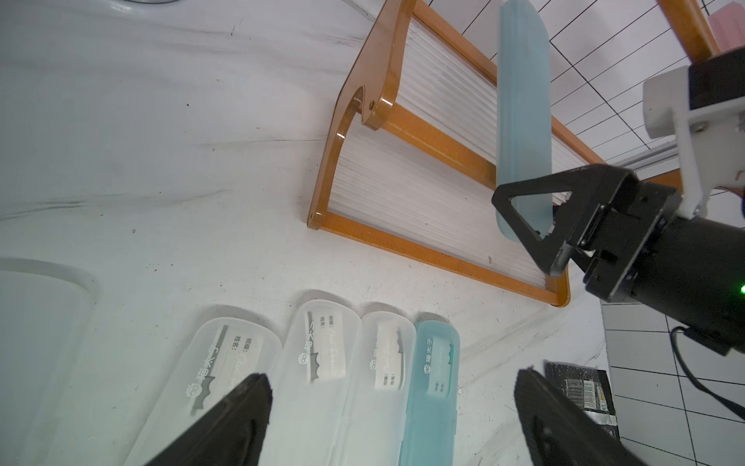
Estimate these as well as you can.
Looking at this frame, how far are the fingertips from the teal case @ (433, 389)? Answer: 28.1 centimeters
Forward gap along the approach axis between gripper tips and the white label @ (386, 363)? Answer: 15.3 centimeters
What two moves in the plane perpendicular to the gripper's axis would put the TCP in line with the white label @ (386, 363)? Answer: 0.6 centimeters to the right, 18.5 centimeters down
